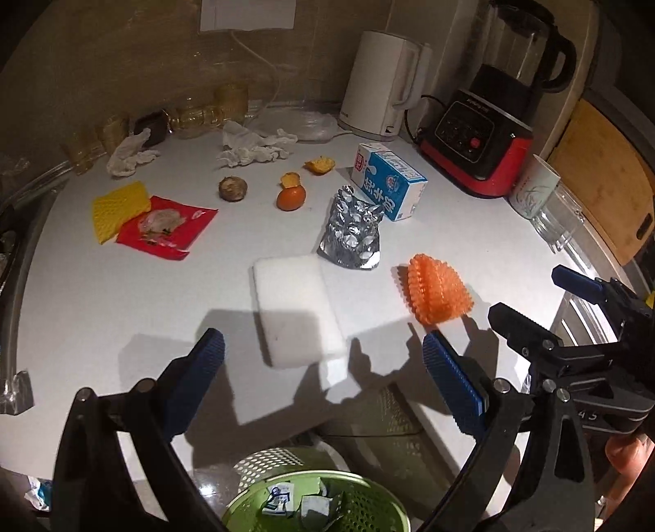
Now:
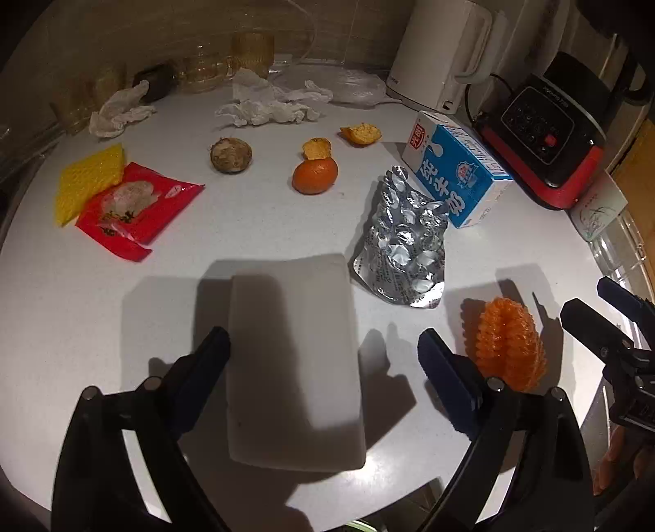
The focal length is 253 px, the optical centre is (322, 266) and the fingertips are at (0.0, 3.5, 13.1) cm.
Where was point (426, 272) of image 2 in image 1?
[368, 247]
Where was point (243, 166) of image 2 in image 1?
[243, 195]
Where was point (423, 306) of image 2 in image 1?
[368, 267]
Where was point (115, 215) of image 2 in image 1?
[154, 232]
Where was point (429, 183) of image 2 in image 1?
[370, 193]
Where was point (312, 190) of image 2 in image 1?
[291, 207]
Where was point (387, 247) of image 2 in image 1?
[342, 237]
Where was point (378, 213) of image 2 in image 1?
[333, 216]
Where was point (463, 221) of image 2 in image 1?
[396, 216]
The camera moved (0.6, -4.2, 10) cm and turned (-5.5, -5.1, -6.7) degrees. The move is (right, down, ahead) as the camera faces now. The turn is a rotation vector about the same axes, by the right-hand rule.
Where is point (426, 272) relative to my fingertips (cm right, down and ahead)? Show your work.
Match in image 1: (368, 247)
Lens distortion: small
With the camera's turn undone = (368, 247) rotated by (5.5, 5.1, 6.7) degrees = (396, 229)
Disparity in y = 229 - 272 = -43 px
Pixels from centre = 229 - 266 = -37 px
Depth = (focal length · move down - pixels from centre · move ahead) / disparity = (253 · (-4.2) - (-37) · 10) / (-43) = (-1062.6 - (-370)) / (-43) = -692.6 / (-43) = 16.1 cm
Right of the camera ≈ 7.0 cm
Down from the camera ≈ 0.4 cm
Offset = (right, down, depth) - fingertips = (7.0, 0.4, 16.1) - (0.0, 3.5, 13.1) = (7.0, -3.1, 3.0) cm
Between the fingers? no
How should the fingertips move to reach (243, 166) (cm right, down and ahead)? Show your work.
Match in image 1: (243, 195)
Lens distortion: small
With the camera's turn undone = (243, 195) rotated by (5.5, 5.1, 6.7) degrees = (275, 162)
Disparity in x = 275 - 243 = 32 px
Pixels from centre = 275 - 322 = -47 px
Depth = (focal length · move right - pixels from centre · move ahead) / disparity = (253 · 0.6 - (-47) · 10) / 32 = (151.8 - (-470)) / 32 = 621.8 / 32 = 19.4 cm
Right of the camera ≈ -6.7 cm
Down from the camera ≈ -8.4 cm
Offset = (right, down, depth) - fingertips = (-6.7, -8.4, 19.4) - (0.0, 3.5, 13.1) = (-6.7, -11.9, 6.3) cm
Between the fingers? no
